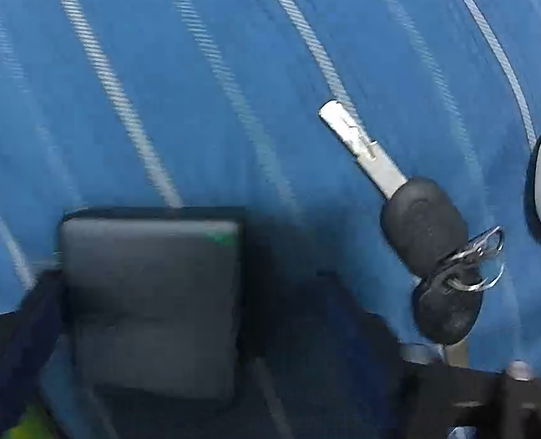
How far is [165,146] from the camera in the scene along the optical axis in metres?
0.12

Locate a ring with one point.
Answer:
[457,284]

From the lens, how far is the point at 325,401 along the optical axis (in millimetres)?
137

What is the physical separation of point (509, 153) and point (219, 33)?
0.11 meters

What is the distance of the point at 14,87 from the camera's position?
0.11 metres

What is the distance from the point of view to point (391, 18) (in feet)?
0.38

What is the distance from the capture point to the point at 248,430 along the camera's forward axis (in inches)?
5.43

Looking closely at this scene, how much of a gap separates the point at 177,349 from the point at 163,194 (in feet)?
0.16

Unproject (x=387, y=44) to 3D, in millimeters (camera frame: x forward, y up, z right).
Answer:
(117, 56, 42)

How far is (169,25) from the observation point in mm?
114

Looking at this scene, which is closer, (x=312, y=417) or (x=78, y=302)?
(x=78, y=302)

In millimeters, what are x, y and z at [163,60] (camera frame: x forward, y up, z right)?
(115, 52, -34)

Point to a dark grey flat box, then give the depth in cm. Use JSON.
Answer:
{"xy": [149, 297], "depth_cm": 10.3}

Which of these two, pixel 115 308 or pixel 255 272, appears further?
pixel 255 272

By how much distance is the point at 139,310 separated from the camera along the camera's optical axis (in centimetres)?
10.3

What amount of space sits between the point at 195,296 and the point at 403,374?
5.8 centimetres

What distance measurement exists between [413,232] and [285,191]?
4.5 cm

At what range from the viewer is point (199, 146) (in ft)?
0.40
